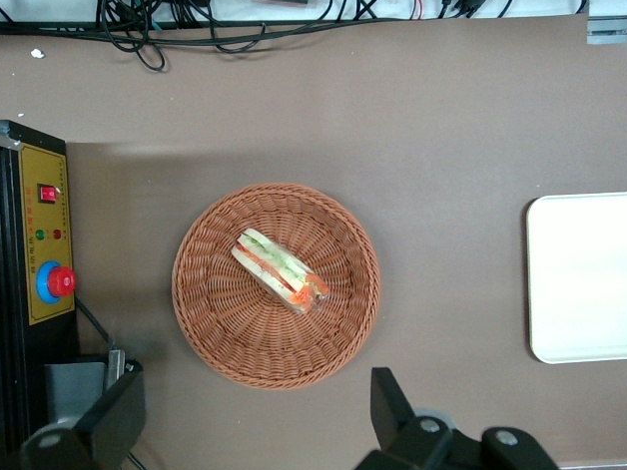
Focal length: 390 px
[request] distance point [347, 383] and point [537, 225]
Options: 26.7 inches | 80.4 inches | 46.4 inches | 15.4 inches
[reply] 15.4 inches
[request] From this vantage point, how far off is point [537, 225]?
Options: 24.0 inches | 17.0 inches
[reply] 24.0 inches
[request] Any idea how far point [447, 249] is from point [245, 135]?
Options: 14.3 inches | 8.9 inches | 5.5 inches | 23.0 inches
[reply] 14.3 inches
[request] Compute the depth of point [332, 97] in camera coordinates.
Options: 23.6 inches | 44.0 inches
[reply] 23.6 inches
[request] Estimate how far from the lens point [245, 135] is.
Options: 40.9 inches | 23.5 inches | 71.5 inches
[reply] 23.5 inches
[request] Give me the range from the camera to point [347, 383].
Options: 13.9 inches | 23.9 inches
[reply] 23.9 inches
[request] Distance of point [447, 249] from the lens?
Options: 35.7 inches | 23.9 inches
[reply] 23.9 inches
